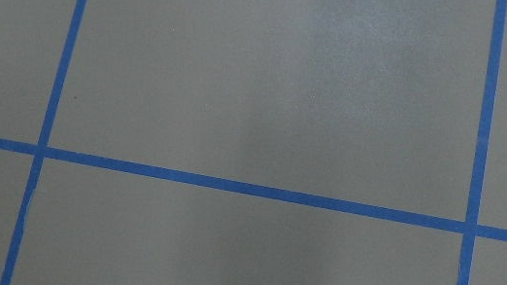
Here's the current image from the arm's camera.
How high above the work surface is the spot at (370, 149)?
0.00 metres
